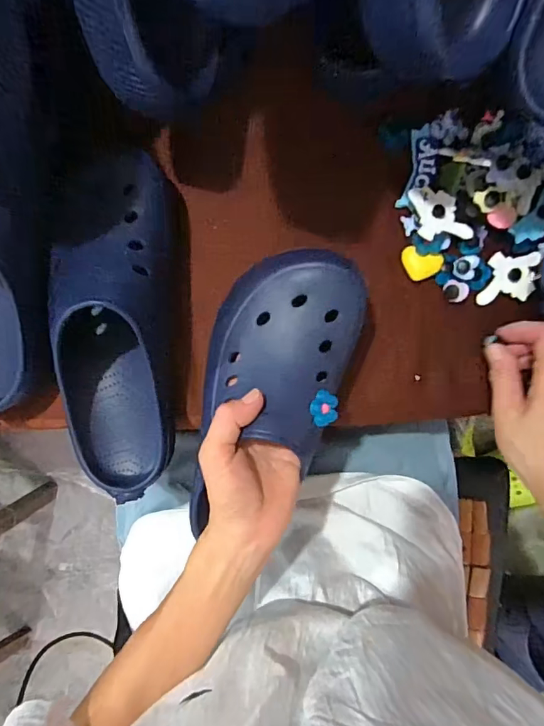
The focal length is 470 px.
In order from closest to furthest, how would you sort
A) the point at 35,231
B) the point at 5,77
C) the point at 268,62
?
the point at 5,77, the point at 35,231, the point at 268,62

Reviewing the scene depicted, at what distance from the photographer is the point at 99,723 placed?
305mm

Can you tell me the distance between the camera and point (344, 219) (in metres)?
0.420

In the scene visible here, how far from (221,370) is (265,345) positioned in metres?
0.038

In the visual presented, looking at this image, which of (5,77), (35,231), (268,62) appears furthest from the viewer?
(268,62)

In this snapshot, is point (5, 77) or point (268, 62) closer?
point (5, 77)

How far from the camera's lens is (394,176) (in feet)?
1.352

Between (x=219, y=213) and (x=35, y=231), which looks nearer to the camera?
(x=35, y=231)

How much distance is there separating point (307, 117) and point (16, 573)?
116.6cm

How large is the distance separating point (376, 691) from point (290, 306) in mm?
257

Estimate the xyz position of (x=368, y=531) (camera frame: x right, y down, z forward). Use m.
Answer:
(0.097, 0.172, 0.462)

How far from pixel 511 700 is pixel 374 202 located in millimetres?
372

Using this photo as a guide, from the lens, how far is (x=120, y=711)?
0.308 metres

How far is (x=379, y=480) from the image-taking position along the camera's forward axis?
49.4cm

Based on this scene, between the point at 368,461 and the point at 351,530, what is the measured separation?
0.266ft

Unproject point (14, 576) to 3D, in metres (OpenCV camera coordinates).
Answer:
(-0.632, 0.525, 1.062)

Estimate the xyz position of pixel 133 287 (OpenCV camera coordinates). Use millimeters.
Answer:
(-97, -51, 331)

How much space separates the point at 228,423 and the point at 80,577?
0.988 meters

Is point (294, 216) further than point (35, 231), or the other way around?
point (294, 216)

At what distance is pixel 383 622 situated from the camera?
1.121ft

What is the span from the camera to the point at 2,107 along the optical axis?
0.312 metres

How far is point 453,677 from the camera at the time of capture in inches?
11.27

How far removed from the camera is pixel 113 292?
321 millimetres
